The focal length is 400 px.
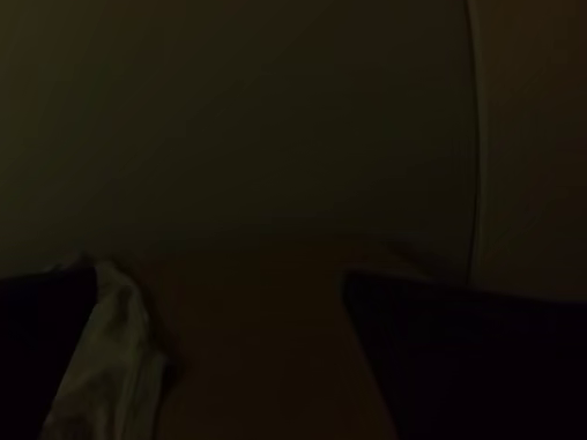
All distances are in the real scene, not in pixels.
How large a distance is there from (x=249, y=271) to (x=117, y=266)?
19.4 centimetres

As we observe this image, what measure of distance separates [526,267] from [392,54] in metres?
0.510

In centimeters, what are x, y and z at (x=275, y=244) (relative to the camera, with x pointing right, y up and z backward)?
(-2.8, -3.9, -63.5)

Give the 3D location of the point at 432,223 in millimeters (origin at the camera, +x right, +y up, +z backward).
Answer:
(266, -11, -725)

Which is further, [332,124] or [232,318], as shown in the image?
[332,124]

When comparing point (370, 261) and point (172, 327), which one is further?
point (370, 261)

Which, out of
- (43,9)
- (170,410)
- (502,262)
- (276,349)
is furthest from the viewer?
(502,262)

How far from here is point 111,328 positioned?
1.184 feet

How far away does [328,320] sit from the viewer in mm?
377

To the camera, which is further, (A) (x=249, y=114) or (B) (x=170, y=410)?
(A) (x=249, y=114)

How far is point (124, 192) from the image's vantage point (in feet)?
1.793

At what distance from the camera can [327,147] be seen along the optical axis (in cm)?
62.0

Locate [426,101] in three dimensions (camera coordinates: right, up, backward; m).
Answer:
(0.242, 0.201, -0.653)

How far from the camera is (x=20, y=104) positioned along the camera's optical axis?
1.524ft

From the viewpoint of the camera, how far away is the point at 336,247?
552 millimetres

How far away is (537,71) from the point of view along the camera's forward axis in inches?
23.69

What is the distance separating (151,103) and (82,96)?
10.5cm

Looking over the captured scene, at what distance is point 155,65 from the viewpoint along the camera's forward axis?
1.675ft

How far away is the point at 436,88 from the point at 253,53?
1.096 ft

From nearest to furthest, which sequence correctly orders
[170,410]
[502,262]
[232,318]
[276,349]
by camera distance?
[170,410] → [276,349] → [232,318] → [502,262]

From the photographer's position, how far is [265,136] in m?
0.586

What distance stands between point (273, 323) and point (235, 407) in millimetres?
117

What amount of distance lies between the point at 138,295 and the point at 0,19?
46.4 cm
